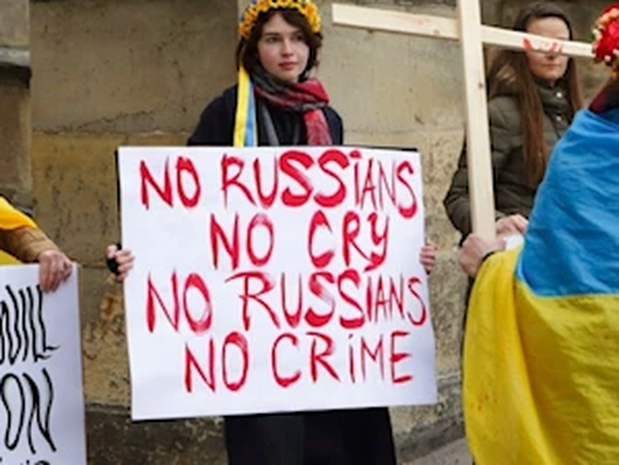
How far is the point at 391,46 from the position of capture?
27.0 ft

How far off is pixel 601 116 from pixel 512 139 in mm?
1833

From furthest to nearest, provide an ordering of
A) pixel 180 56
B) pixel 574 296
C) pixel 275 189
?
pixel 180 56 > pixel 275 189 > pixel 574 296

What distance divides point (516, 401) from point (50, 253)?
1774 mm

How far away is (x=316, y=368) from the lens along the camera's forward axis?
5.85 metres

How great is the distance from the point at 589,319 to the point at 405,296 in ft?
5.28

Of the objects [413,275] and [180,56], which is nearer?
[413,275]

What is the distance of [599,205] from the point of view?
4.37m

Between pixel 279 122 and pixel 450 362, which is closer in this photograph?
pixel 279 122

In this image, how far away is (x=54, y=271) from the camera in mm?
5787

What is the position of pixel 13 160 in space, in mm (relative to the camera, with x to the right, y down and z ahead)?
(-1681, -410, 12526)

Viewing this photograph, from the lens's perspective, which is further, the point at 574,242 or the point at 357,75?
the point at 357,75

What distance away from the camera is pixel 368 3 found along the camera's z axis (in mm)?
8112

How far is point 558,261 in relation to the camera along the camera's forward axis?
173 inches

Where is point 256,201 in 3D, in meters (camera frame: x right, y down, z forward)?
(-0.14, -0.08, 5.83)

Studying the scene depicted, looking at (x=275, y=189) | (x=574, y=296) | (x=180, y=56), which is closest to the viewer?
(x=574, y=296)

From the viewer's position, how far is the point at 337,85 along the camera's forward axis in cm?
796

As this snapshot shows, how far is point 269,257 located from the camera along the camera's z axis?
5851 mm

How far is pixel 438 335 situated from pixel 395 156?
8.58 feet

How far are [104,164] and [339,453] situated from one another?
222 cm

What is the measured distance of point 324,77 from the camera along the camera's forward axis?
25.9 feet

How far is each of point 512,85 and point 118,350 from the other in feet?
7.02

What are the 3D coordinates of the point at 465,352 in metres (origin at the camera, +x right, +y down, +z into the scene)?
(0.33, 0.25, 4.62)
